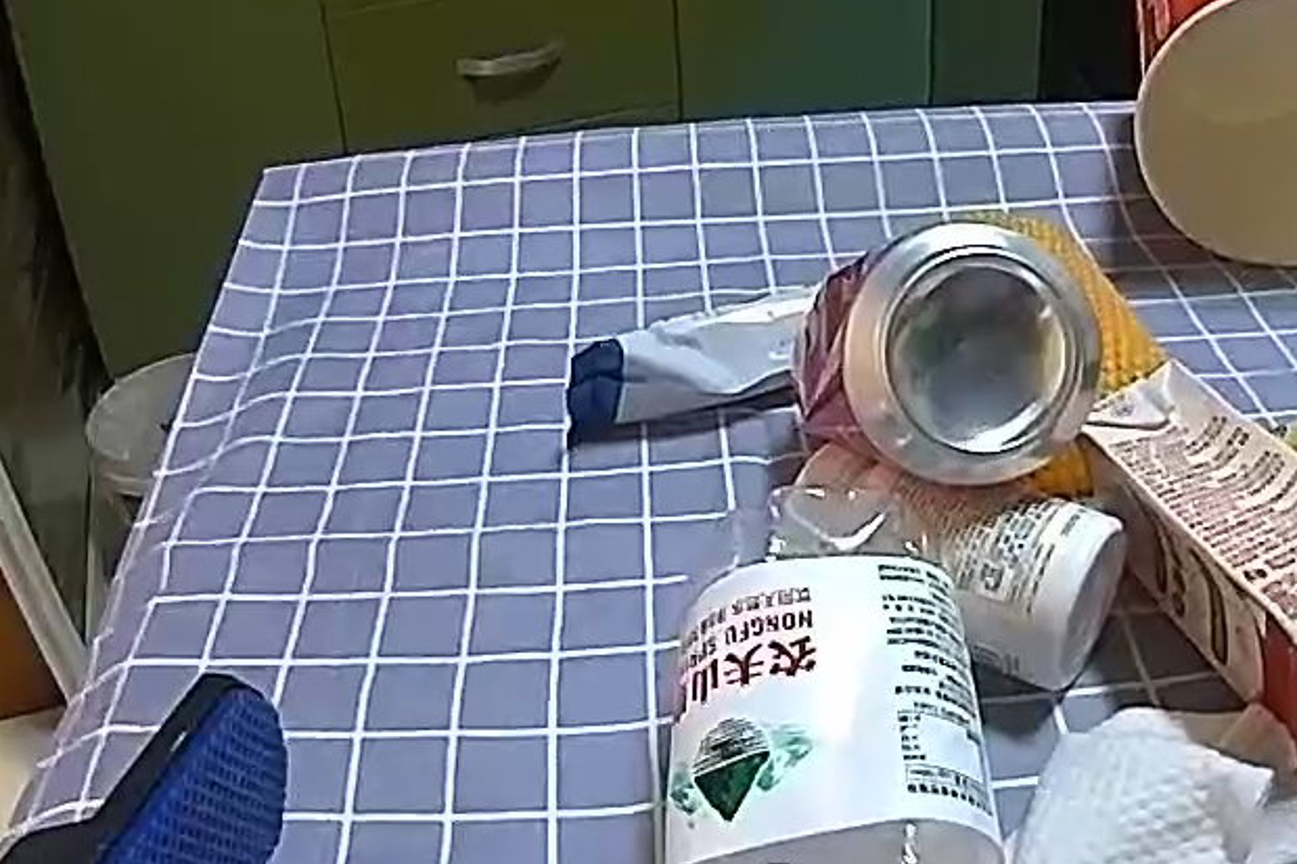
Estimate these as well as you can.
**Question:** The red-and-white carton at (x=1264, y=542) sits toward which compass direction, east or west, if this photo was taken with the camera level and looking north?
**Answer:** East

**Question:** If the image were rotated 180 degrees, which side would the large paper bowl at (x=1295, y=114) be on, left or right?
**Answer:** Left

